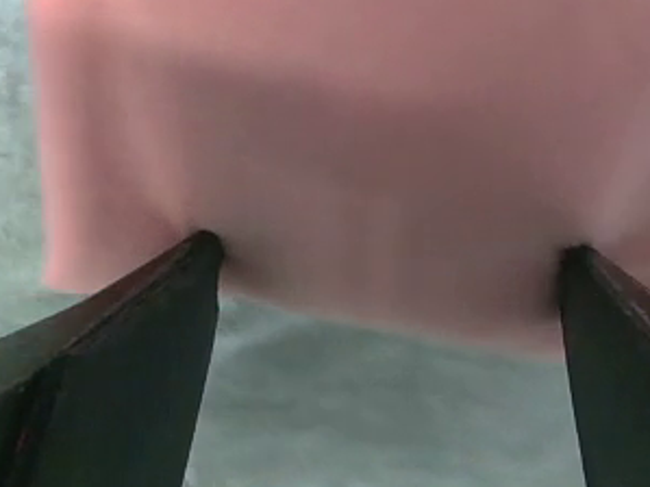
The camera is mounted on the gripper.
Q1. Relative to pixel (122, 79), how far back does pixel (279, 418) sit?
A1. 5.5 cm.

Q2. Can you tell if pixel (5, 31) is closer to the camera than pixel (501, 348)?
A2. Yes.

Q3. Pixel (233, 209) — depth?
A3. 15.1 cm.

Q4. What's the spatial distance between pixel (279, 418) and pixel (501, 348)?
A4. 5.0 cm.

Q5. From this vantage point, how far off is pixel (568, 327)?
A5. 14.0 cm.

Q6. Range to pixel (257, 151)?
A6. 14.2 cm.

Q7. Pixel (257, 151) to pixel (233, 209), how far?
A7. 1.4 cm.

